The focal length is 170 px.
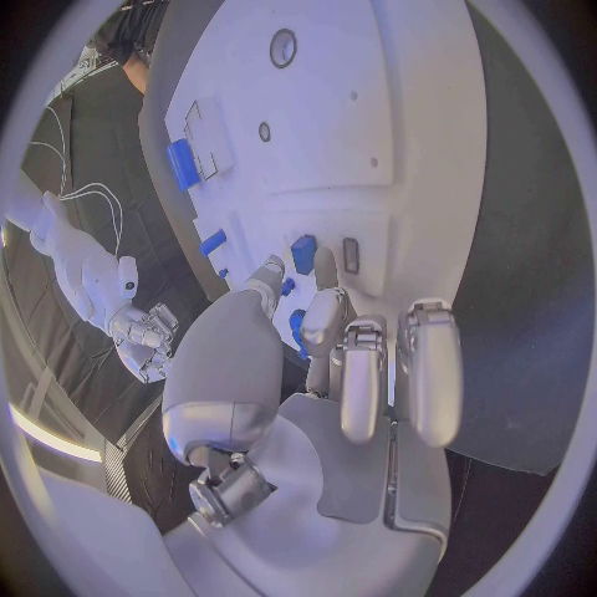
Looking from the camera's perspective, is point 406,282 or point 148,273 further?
point 148,273

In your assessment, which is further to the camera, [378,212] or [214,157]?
[214,157]

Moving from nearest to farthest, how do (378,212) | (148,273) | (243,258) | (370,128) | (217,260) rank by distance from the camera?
1. (370,128)
2. (378,212)
3. (243,258)
4. (217,260)
5. (148,273)

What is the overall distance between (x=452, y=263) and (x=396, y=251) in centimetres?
3.7

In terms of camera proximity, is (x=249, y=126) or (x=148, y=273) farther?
(x=148, y=273)

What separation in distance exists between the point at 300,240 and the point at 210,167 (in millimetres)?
118

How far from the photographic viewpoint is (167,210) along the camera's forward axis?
1.393 ft

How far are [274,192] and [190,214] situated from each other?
29.1cm

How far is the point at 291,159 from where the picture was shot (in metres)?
0.102

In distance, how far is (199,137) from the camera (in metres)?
0.130

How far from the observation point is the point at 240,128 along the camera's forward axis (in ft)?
0.369

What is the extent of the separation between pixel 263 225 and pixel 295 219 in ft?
0.172

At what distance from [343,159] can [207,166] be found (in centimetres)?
14.7

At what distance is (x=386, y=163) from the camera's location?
2.74 inches

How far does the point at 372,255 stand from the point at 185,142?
260mm

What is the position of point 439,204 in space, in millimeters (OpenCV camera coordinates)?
(74, -41, 67)

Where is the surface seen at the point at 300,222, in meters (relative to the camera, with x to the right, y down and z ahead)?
(0.000, -0.051, 0.131)

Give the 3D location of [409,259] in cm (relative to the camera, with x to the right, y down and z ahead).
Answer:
(7.1, -2.2, 9.6)

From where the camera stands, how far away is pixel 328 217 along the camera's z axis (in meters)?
0.112

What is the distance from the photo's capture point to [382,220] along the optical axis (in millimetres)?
89

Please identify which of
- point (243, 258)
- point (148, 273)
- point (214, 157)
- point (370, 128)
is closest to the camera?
point (370, 128)

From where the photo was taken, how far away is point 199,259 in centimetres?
44.2

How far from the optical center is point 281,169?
111mm
